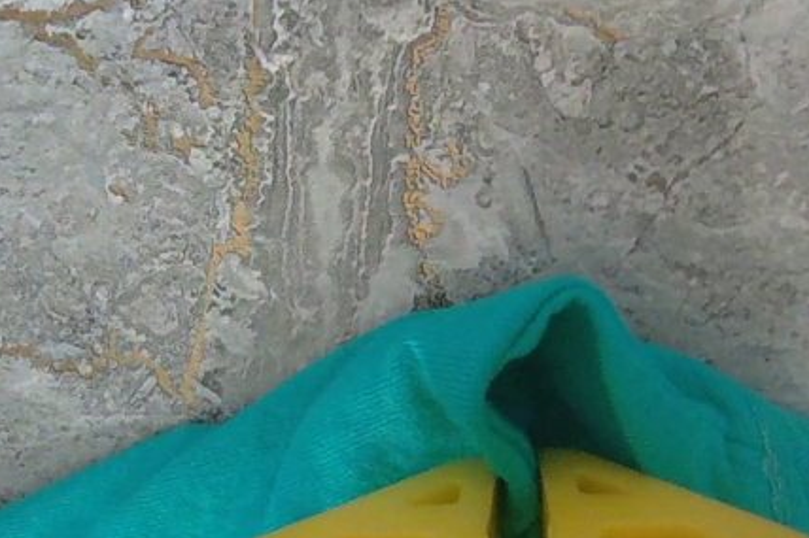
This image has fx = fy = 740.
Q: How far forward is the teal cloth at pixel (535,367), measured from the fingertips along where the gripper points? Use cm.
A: 0.9cm
